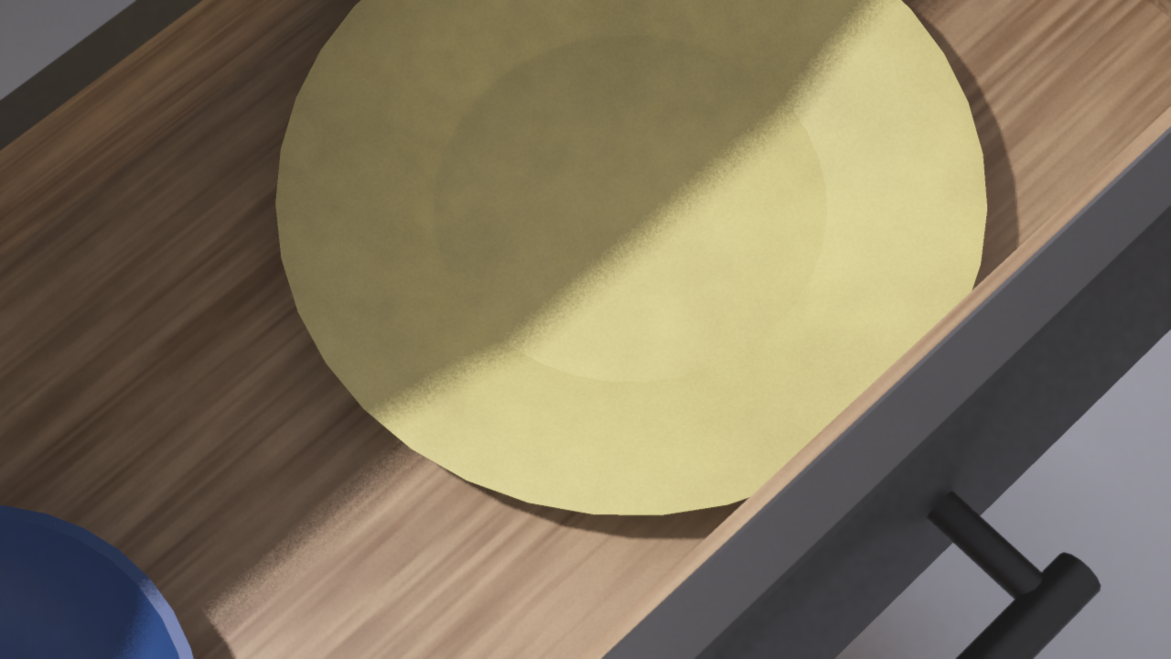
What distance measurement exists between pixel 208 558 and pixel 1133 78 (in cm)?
27.9

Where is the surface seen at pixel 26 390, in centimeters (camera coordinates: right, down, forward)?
(-14.4, 1.6, 49.0)

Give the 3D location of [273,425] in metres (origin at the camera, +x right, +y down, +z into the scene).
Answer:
(-0.079, 0.024, 0.485)

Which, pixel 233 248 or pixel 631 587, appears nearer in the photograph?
pixel 631 587

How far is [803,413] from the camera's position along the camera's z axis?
47.0 centimetres

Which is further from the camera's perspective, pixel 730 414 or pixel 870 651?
pixel 870 651

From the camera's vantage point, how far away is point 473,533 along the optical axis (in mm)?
473

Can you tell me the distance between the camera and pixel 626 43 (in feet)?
1.727

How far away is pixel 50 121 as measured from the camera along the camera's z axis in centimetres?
48.0

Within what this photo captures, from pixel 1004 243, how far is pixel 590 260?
11.0 centimetres

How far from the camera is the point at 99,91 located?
1.595 feet

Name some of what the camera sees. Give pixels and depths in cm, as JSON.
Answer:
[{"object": "plate", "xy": [625, 232], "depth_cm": 50.2}]

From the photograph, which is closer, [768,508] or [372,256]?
[768,508]

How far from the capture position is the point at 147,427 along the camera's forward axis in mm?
486

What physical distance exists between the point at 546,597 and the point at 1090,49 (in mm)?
216

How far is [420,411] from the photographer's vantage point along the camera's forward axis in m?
0.471

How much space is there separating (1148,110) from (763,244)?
115 millimetres

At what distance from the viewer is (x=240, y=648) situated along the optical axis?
0.461 meters
